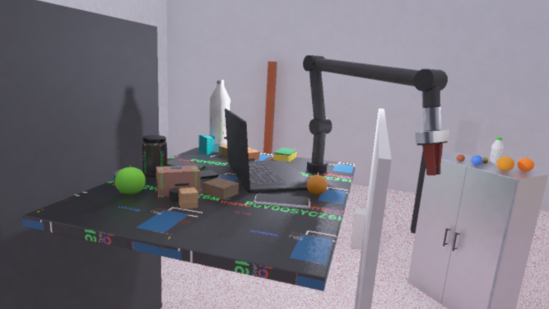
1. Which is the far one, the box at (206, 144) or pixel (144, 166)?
The box at (206, 144)
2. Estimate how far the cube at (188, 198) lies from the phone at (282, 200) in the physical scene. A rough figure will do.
About 264 millimeters
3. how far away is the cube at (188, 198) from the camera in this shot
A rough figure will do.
About 947 millimeters
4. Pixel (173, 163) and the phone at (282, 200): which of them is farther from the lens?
Pixel (173, 163)
